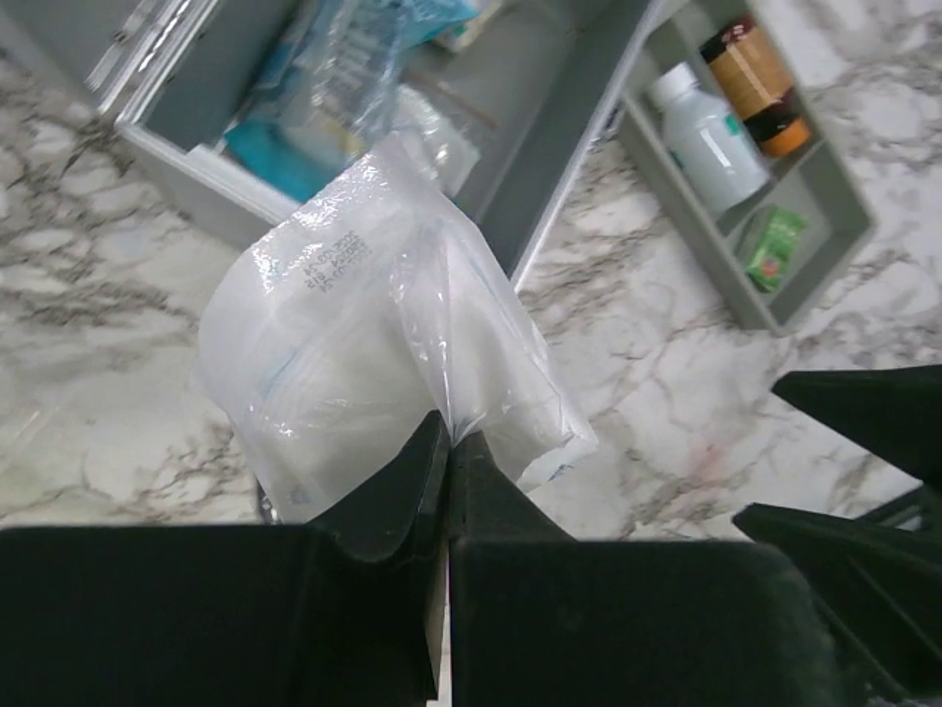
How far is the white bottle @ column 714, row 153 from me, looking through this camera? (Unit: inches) It's about 15.2 inches away.
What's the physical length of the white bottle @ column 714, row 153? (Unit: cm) I'd say 9.8 centimetres.
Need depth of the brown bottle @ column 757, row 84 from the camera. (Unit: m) I'd say 0.398 metres.
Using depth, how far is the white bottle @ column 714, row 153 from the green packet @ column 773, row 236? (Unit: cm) They're about 8.7 centimetres apart.
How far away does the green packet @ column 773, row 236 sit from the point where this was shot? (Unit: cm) Its depth is about 42.6 centimetres.
